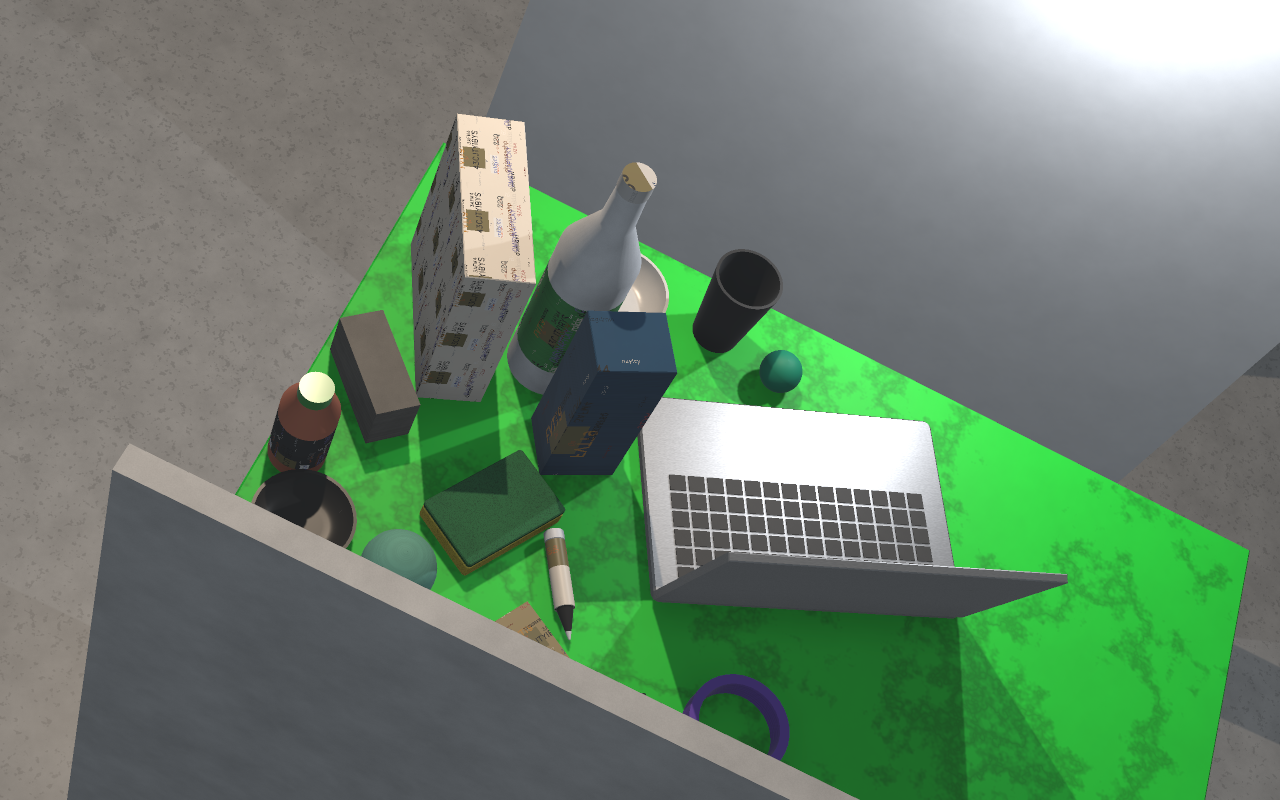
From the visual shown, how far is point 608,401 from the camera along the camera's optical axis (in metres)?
1.567

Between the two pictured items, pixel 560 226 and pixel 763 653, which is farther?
pixel 560 226

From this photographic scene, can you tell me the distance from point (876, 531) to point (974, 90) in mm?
539

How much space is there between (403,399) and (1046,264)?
2.925 feet

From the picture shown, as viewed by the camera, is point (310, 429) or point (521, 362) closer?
point (310, 429)

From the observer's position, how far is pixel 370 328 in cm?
163.2

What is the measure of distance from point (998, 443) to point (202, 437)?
45.92 inches

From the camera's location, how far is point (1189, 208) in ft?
6.570

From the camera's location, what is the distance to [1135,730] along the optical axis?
5.700 feet

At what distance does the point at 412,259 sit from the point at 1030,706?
28.66 inches

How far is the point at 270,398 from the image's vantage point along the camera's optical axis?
8.410 ft

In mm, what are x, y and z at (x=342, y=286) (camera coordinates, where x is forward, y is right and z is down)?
(2692, -443, -169)

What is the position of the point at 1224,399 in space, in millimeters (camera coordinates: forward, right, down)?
(3127, 1011, -1)

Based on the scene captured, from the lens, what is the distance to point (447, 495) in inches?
63.28

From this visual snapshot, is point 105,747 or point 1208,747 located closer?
point 105,747

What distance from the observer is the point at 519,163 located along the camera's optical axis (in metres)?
1.583

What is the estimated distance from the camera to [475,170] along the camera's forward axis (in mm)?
1564
